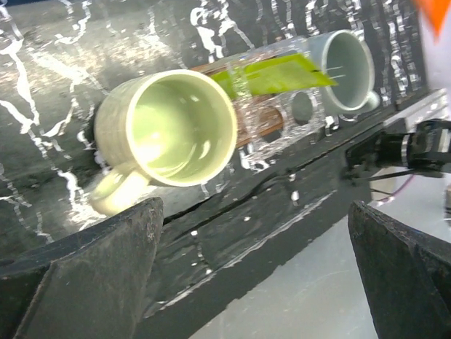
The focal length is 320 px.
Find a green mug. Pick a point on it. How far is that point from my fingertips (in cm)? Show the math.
Where the fingertips would meet: pixel (254, 204), depth: about 14.9 cm
Green mug: pixel (165, 125), depth: about 31.1 cm
Ahead = object depth - fingertip depth = 31.1 - 14.9 = 16.2 cm
Right of the fingertips: about -9.0 cm
Down from the fingertips: about -5.8 cm
Straight-line distance = sqrt(ahead^2 + right^2 + down^2) = sqrt(16.2^2 + (-9.0)^2 + (-5.8)^2) = 19.4 cm
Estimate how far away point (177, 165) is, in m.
0.32
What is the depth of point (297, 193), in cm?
48.2
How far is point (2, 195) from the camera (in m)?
0.27
